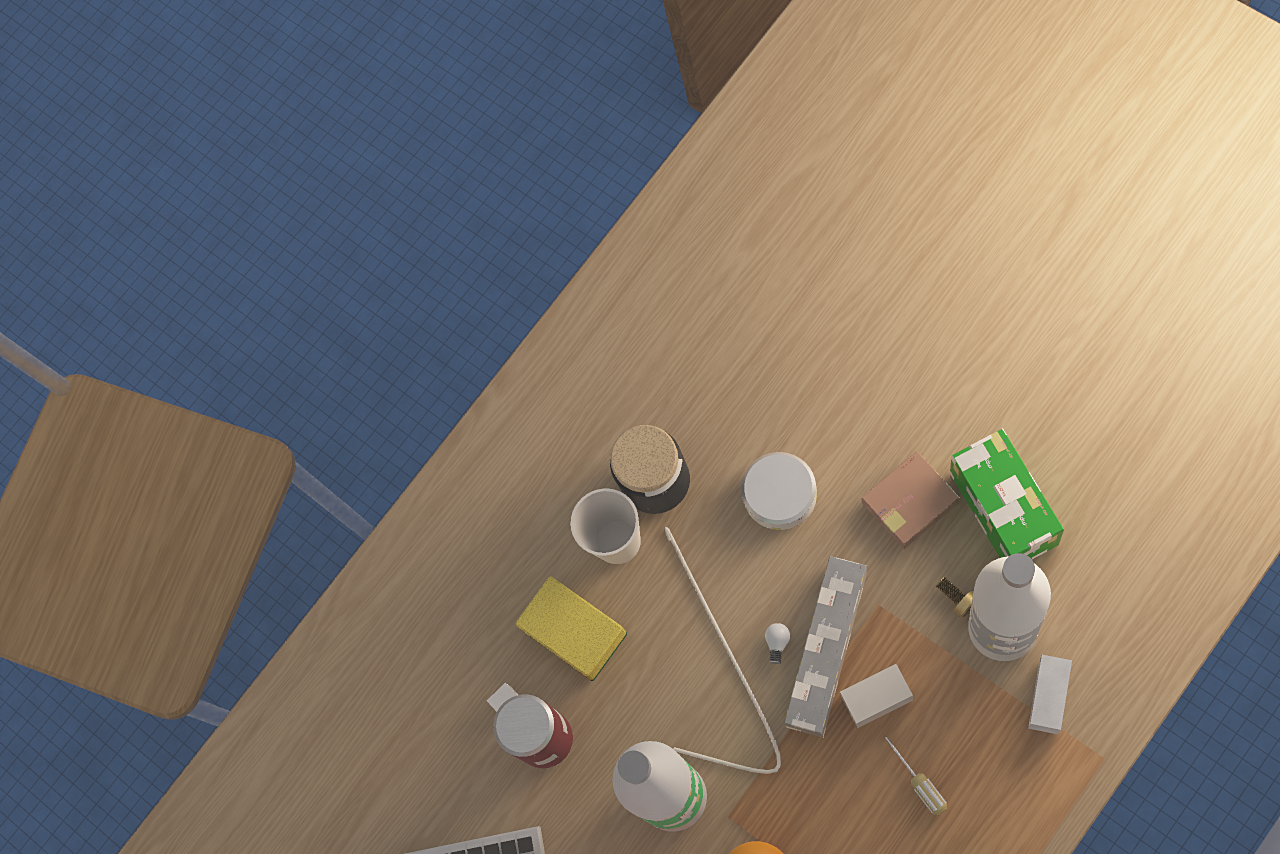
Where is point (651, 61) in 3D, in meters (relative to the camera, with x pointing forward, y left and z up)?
(3.297, -0.021, 0.673)

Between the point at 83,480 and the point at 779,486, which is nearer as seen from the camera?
the point at 779,486

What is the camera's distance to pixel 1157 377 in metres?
2.040

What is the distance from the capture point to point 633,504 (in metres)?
1.984

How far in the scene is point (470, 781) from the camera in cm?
201.7

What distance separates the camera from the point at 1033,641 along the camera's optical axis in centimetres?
192.5

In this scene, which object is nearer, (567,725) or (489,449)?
(567,725)

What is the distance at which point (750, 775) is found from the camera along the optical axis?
1975 mm

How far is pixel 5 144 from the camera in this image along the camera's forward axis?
3443 millimetres

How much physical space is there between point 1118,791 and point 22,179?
7.463 ft

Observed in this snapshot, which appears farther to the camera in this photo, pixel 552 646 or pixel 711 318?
pixel 711 318

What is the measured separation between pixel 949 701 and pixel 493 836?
1.721 feet

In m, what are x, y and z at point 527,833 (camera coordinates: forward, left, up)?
(1.977, 0.124, -0.449)

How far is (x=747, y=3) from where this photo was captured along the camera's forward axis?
3.106 metres

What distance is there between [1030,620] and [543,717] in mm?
519

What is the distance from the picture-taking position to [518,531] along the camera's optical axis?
209.5 cm

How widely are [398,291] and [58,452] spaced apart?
2.407ft
